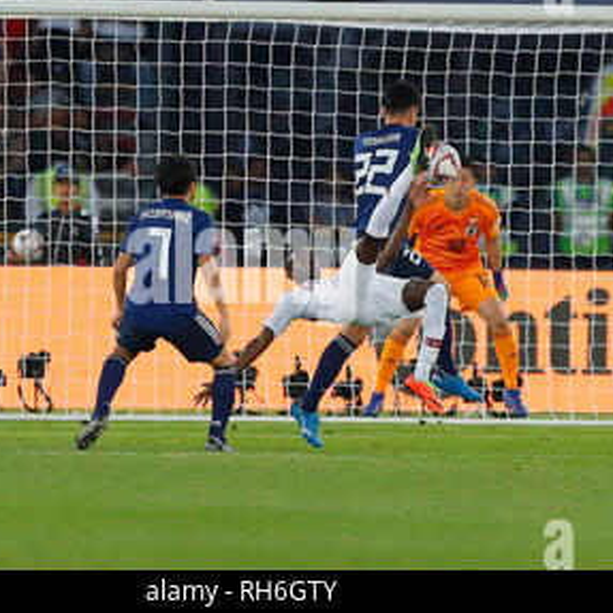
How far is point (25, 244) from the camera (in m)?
17.172
